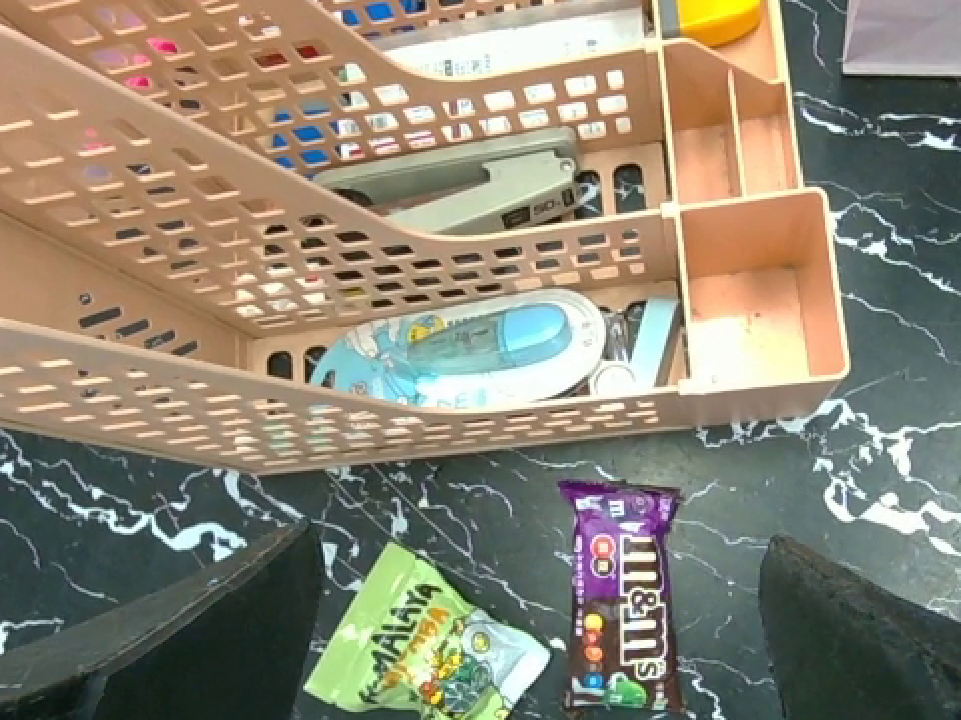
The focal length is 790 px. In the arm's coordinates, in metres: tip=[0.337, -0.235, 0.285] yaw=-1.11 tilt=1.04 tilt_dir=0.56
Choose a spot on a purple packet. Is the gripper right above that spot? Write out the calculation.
Purple packet: at (620, 636)
Where the gripper would land: (624, 569)
Offset right in the picture ≈ -0.002 m
Offset up in the picture ≈ -0.033 m
Picture right, in the arm's axes = (cos(yaw), sin(yaw)) = (cos(-1.11), sin(-1.11)) = (0.445, -0.896)
Picture up, in the arm's axes = (-sin(yaw), cos(yaw)) = (0.896, 0.445)
Move = offset right × picture right + offset up × picture up = -0.002 × (0.445, -0.896) + (-0.033) × (0.896, 0.445) = (-0.030, -0.013) m
Goal = tip + move = (0.337, -0.235) + (-0.030, -0.013) = (0.307, -0.248) m
Distance to move = √((-0.030)² + (-0.013)²) = 0.033 m
Lined up (within 0.02 m)? 0.033 ≥ 0.02, so no
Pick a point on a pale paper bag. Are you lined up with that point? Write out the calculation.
Pale paper bag: at (917, 21)
Where the gripper would land: (624, 569)
Offset right in the picture ≈ 0.147 m
Offset up in the picture ≈ 0.263 m
Picture right, in the arm's axes = (cos(yaw), sin(yaw)) = (cos(-1.11), sin(-1.11)) = (0.445, -0.896)
Picture up, in the arm's axes = (-sin(yaw), cos(yaw)) = (0.896, 0.445)
Move = offset right × picture right + offset up × picture up = 0.147 × (0.445, -0.896) + 0.263 × (0.896, 0.445) = (0.301, -0.015) m
Goal = tip + move = (0.337, -0.235) + (0.301, -0.015) = (0.638, -0.250) m
Distance to move = √(0.301² + (-0.015)²) = 0.301 m
Lined up (within 0.02 m)? 0.301 ≥ 0.02, so no
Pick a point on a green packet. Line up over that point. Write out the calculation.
Green packet: at (410, 648)
Where the gripper would land: (624, 569)
Offset right in the picture ≈ -0.111 m
Offset up in the picture ≈ -0.041 m
Picture right, in the arm's axes = (cos(yaw), sin(yaw)) = (cos(-1.11), sin(-1.11)) = (0.445, -0.896)
Picture up, in the arm's axes = (-sin(yaw), cos(yaw)) = (0.896, 0.445)
Move = offset right × picture right + offset up × picture up = -0.111 × (0.445, -0.896) + (-0.041) × (0.896, 0.445) = (-0.086, 0.081) m
Goal = tip + move = (0.337, -0.235) + (-0.086, 0.081) = (0.251, -0.154) m
Distance to move = √((-0.086)² + 0.081²) = 0.118 m
Lined up already (within 0.02 m)? 0.118 ≥ 0.02, so no
